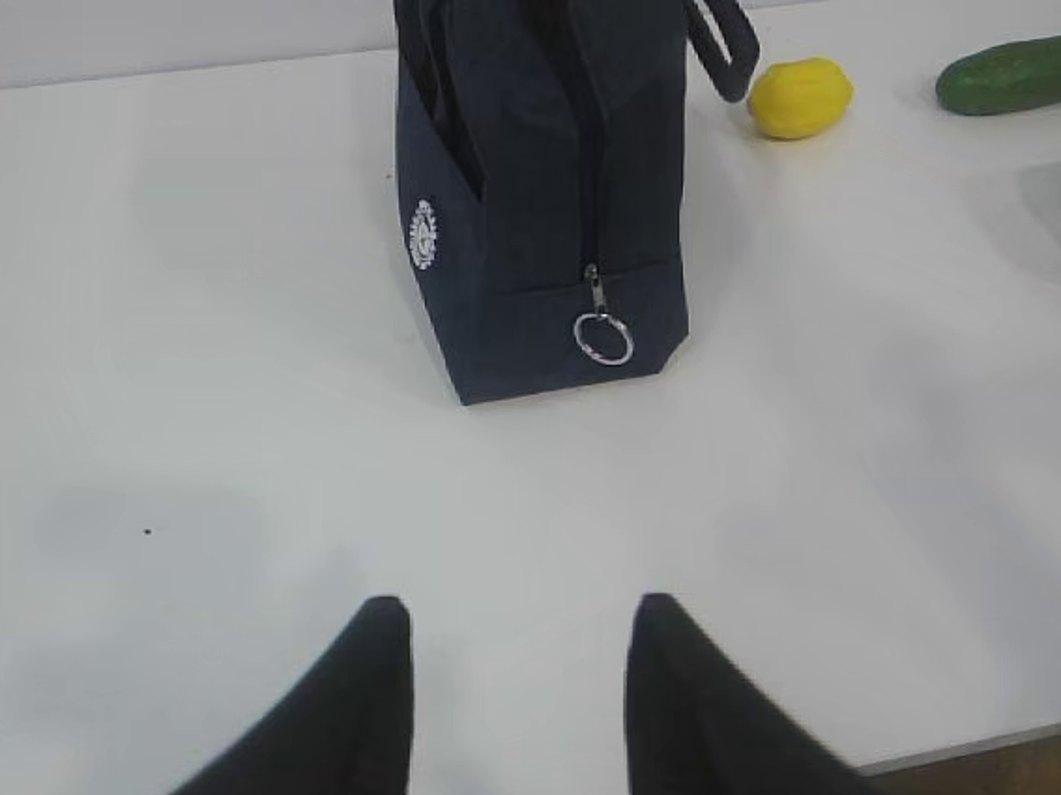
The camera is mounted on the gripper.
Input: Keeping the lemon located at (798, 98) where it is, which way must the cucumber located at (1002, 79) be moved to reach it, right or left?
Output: left
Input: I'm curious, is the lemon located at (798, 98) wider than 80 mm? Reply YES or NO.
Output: NO
